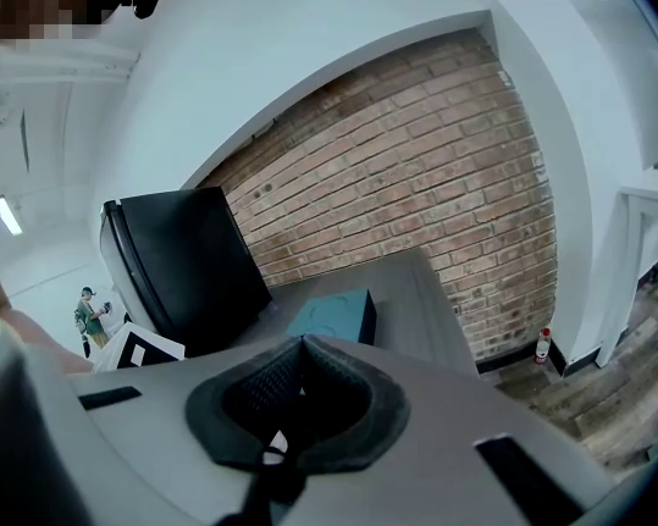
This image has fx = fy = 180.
viewer distance to the teal lid (mm)	338
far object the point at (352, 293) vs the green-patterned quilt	green-patterned quilt not found
range the point at (426, 140) to the point at (192, 265) (mm)	814
